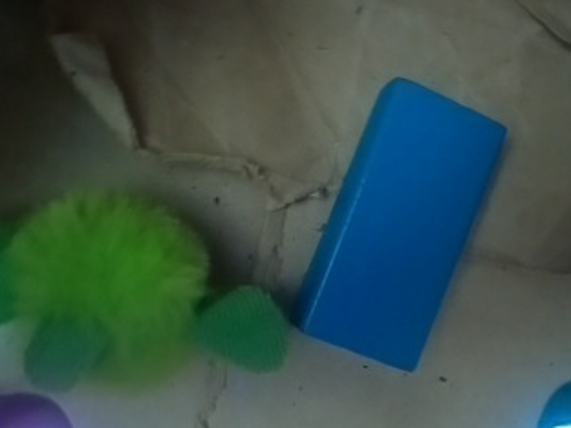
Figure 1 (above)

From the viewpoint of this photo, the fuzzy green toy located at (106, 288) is 0.11 m away.
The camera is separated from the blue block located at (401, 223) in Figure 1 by 0.14 m.
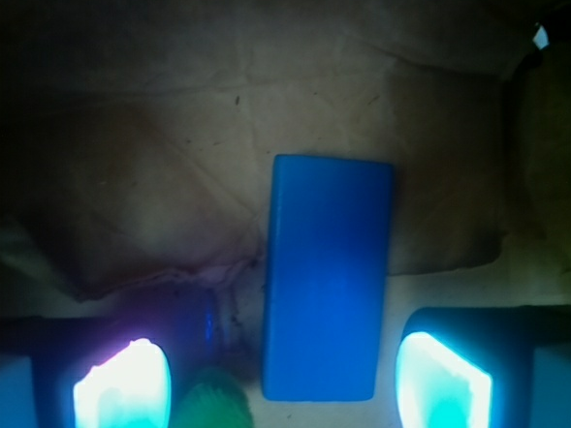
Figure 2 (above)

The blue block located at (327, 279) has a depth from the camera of 0.08 m.
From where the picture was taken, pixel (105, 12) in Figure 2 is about 0.08 m away.
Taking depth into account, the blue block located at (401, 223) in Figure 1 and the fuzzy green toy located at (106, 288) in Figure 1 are 0.07 m apart.
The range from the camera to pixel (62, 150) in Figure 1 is 0.15 m.
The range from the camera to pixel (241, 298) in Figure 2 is 0.09 m.
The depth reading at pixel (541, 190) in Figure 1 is 0.15 m.
